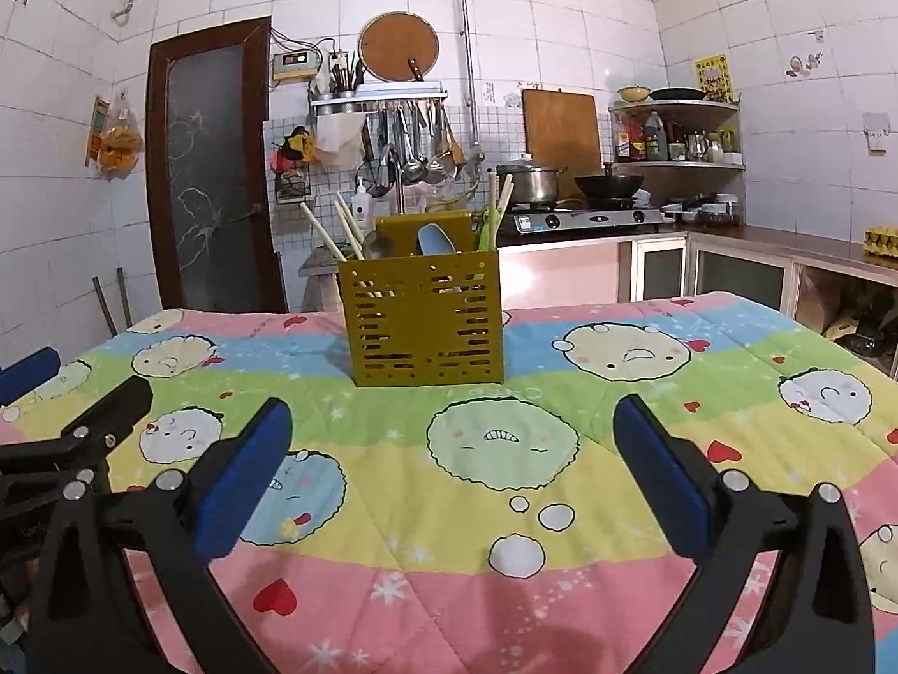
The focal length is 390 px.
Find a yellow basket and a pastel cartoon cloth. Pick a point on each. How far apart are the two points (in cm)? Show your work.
Yellow basket: pixel (422, 316), depth: about 37.0 cm
Pastel cartoon cloth: pixel (454, 539), depth: about 18.7 cm
Difference across the image: about 11.5 cm
Depth difference = 37.0 - 18.7 = 18.3 cm
Total distance = sqrt(difference across the image^2 + depth difference^2) = sqrt(11.5^2 + 18.3^2) = 21.6 cm
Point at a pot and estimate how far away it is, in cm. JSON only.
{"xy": [536, 184], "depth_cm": 145.0}
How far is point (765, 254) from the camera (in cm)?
108.1
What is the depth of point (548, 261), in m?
1.388
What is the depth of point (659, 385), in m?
0.310
